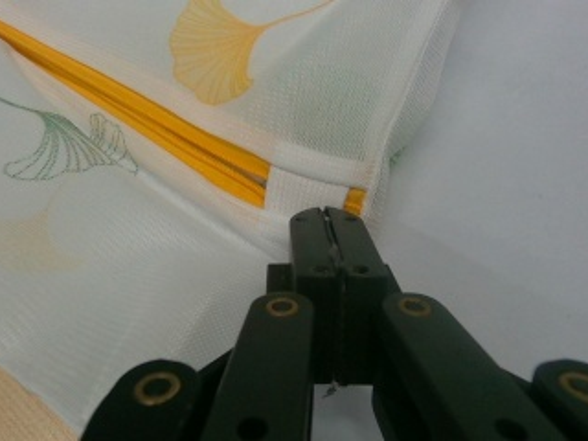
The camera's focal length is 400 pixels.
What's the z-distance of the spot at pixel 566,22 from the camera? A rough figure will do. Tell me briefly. Measured from the camera, the spot at pixel 566,22 is 5 in away.
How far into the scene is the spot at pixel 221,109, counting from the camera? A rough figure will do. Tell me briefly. In this image, the depth of the spot at pixel 221,109 is roughly 5 in.
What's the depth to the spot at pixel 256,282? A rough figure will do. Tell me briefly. The distance from the camera to the spot at pixel 256,282 is 4 in.
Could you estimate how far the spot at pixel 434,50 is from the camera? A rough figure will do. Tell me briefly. The spot at pixel 434,50 sits 4 in from the camera.
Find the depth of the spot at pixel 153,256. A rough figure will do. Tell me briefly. Relative to the camera, the spot at pixel 153,256 sits at a depth of 4 in.
